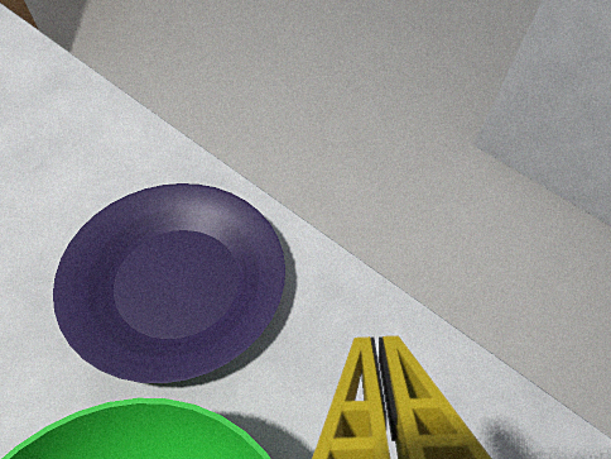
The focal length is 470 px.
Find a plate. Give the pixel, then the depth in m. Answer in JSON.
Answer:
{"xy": [168, 283], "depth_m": 0.366}

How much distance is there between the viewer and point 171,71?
70.87 inches

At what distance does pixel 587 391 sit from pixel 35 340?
1306 millimetres

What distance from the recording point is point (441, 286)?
1.341 m

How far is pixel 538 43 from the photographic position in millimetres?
1284

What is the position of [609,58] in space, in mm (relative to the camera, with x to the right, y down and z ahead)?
(770, -428, 1186)

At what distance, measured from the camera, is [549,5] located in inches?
47.58

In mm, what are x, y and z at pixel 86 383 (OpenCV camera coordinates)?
(-150, 107, 327)

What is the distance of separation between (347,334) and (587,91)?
126.2cm

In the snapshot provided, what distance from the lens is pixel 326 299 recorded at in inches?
14.41

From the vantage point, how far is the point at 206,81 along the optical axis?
1.778 meters

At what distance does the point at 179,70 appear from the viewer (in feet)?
5.924

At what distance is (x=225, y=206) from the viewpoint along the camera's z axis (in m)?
0.393
